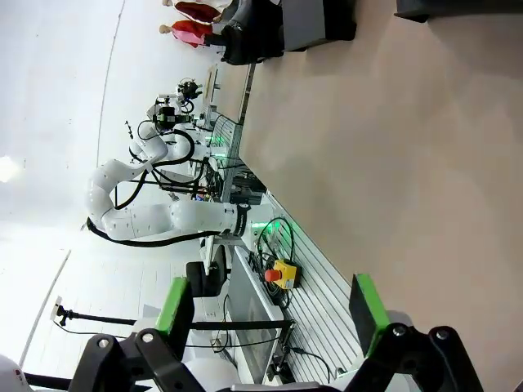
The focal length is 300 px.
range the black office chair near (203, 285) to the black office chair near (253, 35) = 98.9 inches
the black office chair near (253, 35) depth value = 31.4 inches
